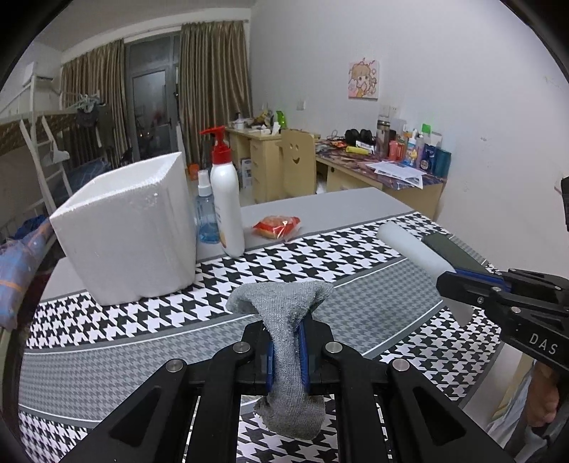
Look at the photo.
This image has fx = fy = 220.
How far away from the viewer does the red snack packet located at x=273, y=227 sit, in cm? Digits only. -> 38.2
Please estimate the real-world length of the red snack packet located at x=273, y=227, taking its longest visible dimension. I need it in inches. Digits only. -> 3.2
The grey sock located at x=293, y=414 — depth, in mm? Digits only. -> 74
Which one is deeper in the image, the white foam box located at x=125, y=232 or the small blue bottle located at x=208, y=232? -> small blue bottle
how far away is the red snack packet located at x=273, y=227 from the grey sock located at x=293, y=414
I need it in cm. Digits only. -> 32.7
